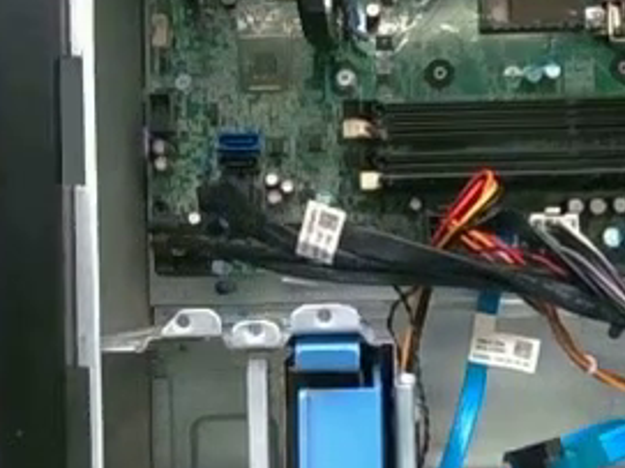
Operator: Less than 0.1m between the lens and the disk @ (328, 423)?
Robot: No
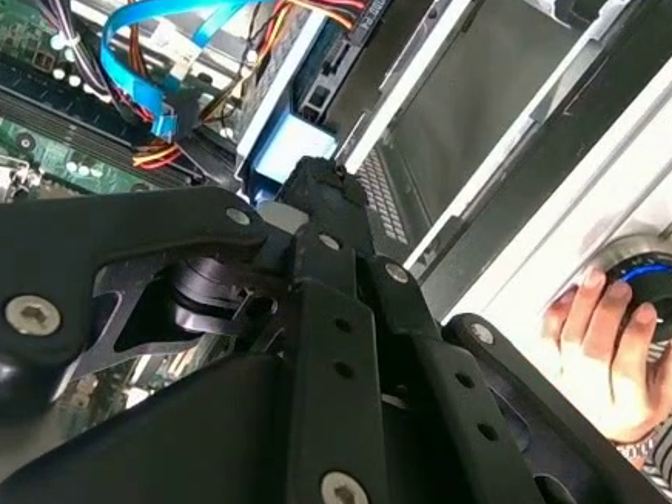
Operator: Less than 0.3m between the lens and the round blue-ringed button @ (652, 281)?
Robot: No
